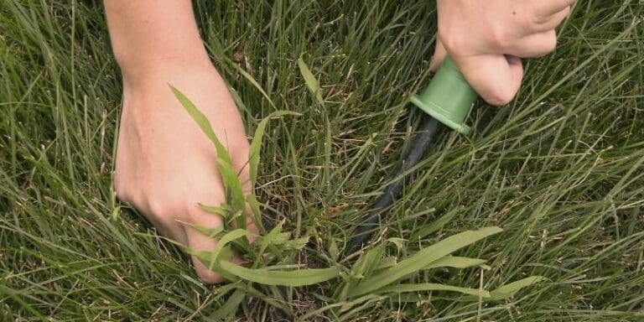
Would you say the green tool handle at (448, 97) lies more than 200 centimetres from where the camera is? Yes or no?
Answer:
no
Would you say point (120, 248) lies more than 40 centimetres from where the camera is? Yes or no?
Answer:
yes
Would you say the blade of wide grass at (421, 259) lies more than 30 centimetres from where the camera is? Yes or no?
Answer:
yes
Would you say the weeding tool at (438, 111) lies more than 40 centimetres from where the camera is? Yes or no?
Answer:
yes
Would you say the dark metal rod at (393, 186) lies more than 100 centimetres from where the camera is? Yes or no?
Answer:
no
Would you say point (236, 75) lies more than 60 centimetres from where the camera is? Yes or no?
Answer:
yes
